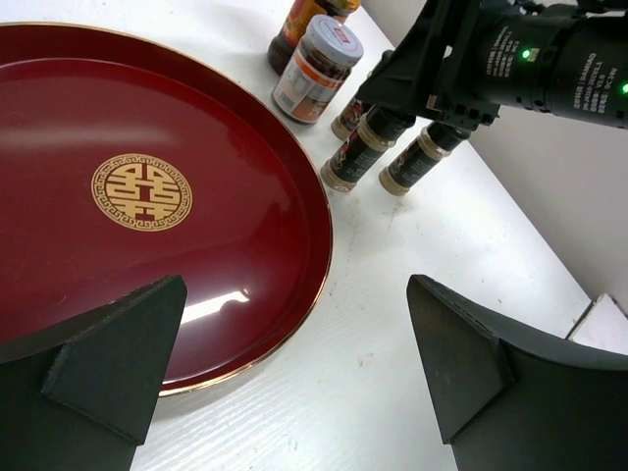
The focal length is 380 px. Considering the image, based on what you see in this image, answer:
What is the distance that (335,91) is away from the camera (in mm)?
403

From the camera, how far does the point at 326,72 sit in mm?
375

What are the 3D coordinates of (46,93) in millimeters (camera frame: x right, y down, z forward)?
(-196, -111, 285)

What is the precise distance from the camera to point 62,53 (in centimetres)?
30.5

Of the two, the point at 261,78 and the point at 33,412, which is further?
the point at 261,78

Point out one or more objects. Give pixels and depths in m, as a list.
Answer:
- round red tray (147, 197): 0.281 m

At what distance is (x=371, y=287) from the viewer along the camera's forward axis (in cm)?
35.3

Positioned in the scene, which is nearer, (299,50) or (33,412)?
(33,412)

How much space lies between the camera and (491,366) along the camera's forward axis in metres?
0.082

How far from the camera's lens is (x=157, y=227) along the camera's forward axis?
273 millimetres

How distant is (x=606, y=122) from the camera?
21.5 centimetres

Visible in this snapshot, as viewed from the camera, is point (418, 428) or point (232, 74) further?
point (232, 74)

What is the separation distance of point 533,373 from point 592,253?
673 millimetres

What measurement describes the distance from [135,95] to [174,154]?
0.067 m

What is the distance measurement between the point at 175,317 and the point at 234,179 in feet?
0.689

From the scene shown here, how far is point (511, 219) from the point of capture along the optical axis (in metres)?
0.573

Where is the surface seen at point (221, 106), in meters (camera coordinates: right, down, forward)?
(-0.084, -0.131, 0.372)

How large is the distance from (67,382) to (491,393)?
90mm
